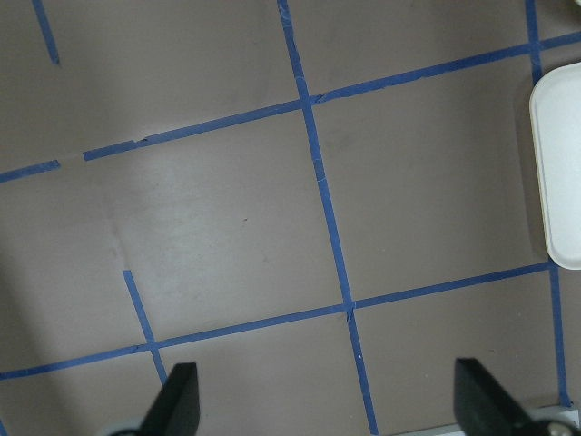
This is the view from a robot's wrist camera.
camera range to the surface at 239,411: 54 cm.
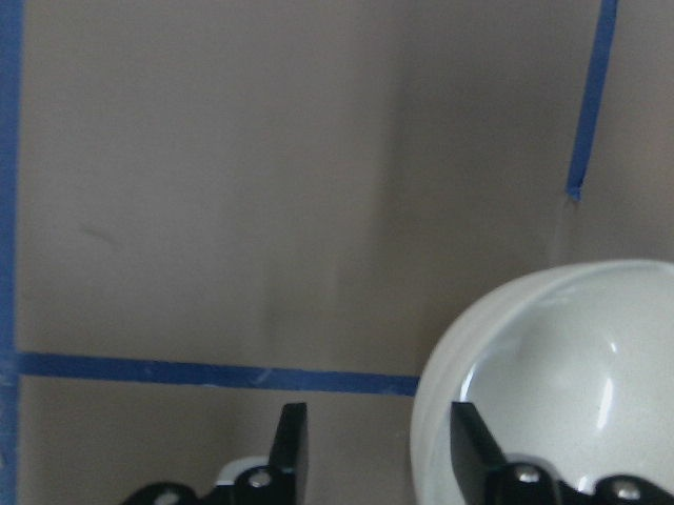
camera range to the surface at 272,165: 20 cm.
